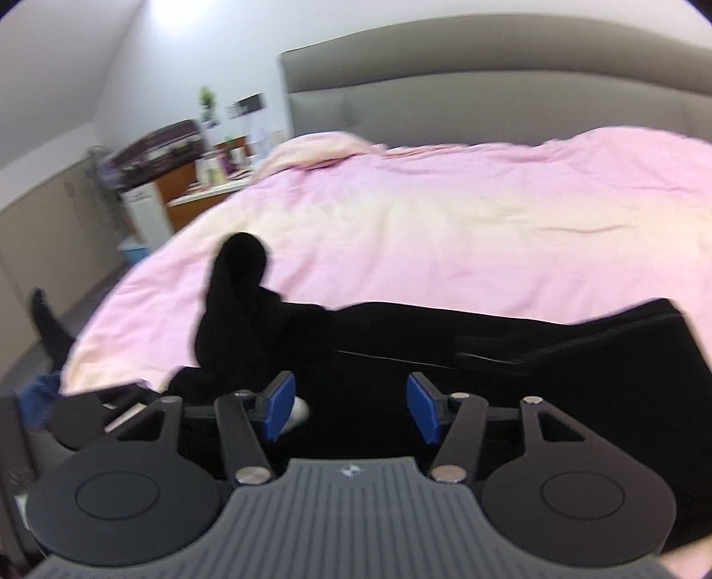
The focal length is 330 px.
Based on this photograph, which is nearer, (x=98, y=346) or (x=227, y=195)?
(x=98, y=346)

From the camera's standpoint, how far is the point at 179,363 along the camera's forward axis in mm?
362

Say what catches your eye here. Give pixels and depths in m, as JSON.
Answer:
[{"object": "pink bed cover", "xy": [445, 222], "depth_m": 0.527}, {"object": "grey headboard", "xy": [490, 84], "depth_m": 0.913}]

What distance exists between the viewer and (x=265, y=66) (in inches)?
52.65

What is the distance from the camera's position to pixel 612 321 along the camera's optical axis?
23.1 cm

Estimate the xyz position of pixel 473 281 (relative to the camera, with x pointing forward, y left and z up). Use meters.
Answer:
(0.408, -0.155, 0.021)

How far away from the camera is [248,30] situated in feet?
3.994

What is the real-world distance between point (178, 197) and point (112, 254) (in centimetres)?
152.1

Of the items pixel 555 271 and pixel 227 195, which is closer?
pixel 555 271

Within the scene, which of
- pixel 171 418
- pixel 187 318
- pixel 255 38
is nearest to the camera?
pixel 171 418

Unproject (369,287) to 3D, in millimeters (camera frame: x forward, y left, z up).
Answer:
(435, -22, 13)

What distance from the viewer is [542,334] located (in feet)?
0.836

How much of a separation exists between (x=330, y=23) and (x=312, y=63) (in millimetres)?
229

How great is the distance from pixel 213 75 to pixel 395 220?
5.455 feet

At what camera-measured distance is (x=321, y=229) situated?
594 mm

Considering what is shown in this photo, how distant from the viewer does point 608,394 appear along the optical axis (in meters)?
0.190

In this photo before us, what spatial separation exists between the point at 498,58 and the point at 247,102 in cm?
128.0

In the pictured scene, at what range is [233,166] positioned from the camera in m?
1.610
